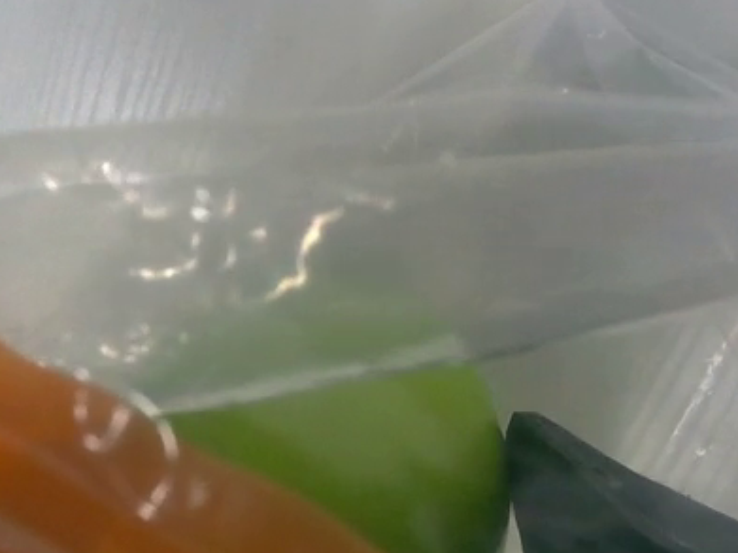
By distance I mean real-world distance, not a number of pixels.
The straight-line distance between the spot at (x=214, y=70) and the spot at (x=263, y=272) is 5.2 centimeters.
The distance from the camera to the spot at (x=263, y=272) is 18.3 centimeters.
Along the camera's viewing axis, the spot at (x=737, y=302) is 16.9 centimeters out.
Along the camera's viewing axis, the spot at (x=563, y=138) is 17.1 centimeters out.
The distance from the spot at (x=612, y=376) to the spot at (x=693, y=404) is 1.9 centimeters.
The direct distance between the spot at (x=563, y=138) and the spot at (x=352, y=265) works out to 5.6 centimeters.
